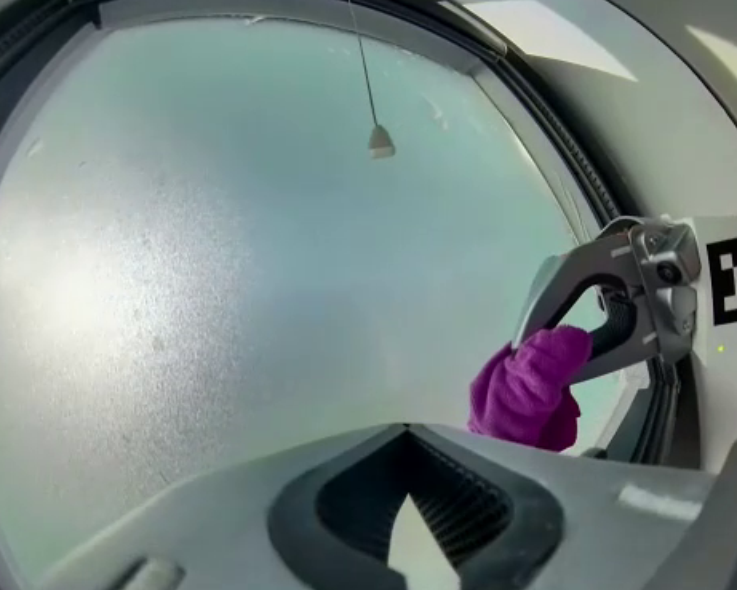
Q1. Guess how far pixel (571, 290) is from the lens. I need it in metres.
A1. Roughly 0.126 metres

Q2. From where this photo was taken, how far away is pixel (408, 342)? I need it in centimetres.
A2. Roughly 16.6 centimetres

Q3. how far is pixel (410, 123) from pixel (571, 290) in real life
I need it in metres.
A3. Roughly 0.253 metres

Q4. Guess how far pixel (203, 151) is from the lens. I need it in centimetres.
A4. Roughly 15.5 centimetres

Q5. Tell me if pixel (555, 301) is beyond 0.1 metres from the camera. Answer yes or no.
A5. Yes

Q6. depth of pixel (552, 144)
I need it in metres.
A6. Roughly 0.329 metres

